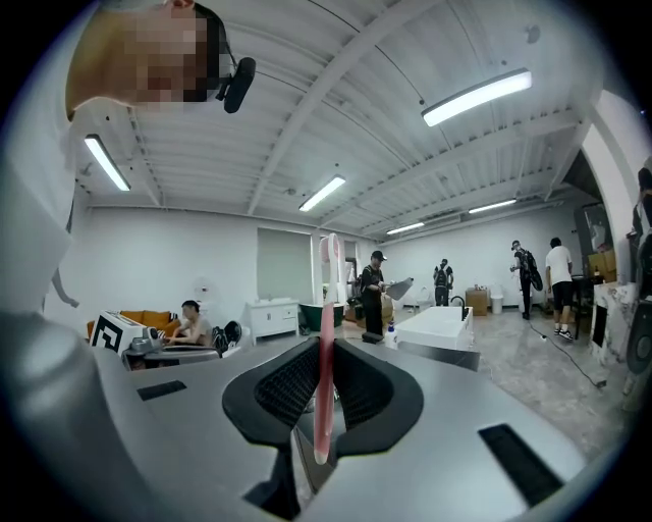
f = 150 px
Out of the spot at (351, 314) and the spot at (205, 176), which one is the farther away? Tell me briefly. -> The spot at (351, 314), it's more distant.
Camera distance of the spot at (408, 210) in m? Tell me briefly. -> Close to 3.7 m.
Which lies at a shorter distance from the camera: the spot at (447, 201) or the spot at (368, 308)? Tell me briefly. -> That's the spot at (368, 308).
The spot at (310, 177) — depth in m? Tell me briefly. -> Close to 2.4 m.
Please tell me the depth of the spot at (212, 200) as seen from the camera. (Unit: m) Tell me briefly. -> Depth: 2.7 m.
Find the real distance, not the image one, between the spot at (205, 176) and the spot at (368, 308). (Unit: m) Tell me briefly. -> Straight line: 3.5 m.
